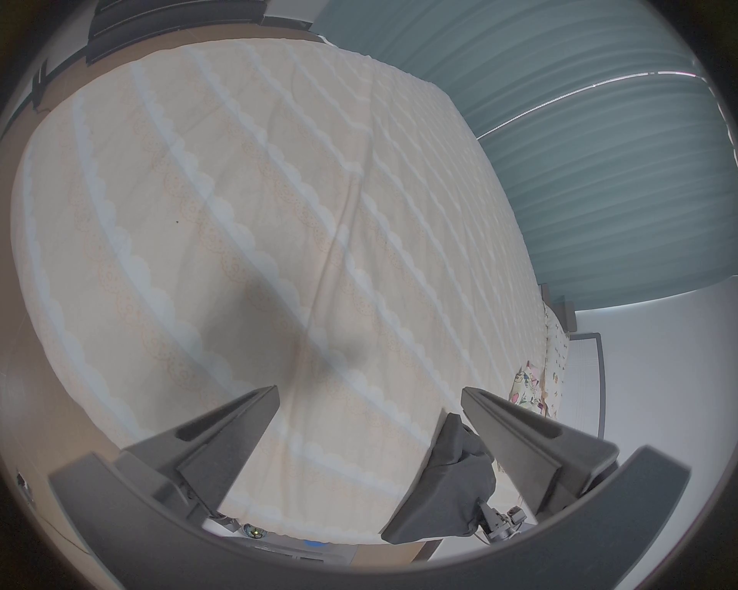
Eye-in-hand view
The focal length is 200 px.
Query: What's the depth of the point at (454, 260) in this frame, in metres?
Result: Roughly 0.327 m.
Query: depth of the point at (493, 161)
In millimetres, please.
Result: 1042 mm.
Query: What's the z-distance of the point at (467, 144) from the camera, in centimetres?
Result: Maybe 61.6 cm.
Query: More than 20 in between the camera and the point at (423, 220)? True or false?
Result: False
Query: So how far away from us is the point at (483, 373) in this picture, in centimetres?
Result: Looks like 35.3 cm.
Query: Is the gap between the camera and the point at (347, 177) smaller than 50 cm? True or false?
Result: True
